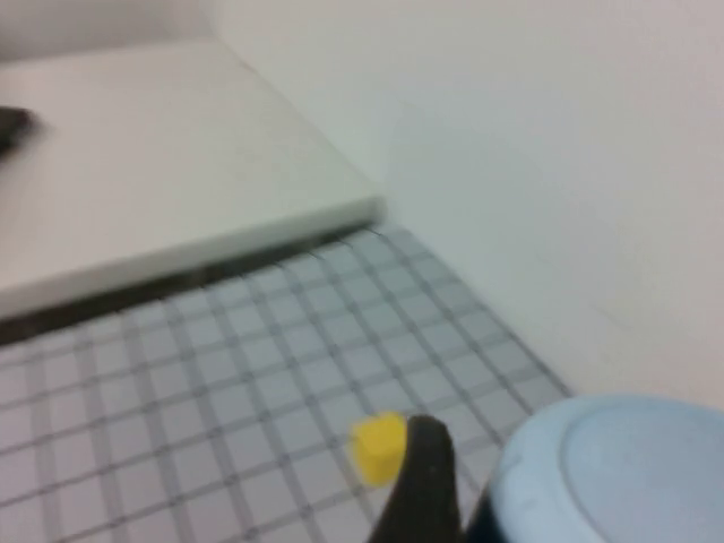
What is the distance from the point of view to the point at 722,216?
38.5 centimetres

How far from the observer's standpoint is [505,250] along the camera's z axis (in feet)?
1.90

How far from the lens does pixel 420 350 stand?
586 mm

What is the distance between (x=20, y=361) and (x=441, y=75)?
0.42m

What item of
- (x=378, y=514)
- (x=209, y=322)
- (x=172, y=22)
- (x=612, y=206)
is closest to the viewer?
(x=378, y=514)

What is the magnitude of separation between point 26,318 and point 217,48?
622mm

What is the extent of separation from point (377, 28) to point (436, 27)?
103 mm

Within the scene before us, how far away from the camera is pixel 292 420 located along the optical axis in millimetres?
523

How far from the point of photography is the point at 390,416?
51.7 centimetres

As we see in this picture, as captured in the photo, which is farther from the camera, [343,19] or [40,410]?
[343,19]

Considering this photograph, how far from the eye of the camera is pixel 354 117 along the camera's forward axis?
75.6 cm

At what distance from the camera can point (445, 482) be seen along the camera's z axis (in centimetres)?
9.0

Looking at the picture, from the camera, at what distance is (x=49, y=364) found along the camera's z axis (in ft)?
1.86

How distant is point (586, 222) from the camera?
48.2 cm

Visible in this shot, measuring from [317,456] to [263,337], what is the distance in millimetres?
135

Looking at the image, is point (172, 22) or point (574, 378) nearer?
point (574, 378)

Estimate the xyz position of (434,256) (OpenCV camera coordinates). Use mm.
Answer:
(83, -24, 691)

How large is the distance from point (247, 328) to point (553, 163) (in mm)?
292

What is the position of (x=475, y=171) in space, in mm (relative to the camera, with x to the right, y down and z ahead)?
(105, -93, 582)

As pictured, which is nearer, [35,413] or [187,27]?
[35,413]

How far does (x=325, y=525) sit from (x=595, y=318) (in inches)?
9.57

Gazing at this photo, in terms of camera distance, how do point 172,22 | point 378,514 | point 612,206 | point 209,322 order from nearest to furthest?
point 378,514 < point 612,206 < point 209,322 < point 172,22

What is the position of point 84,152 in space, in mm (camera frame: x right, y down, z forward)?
(-325, -155, 834)
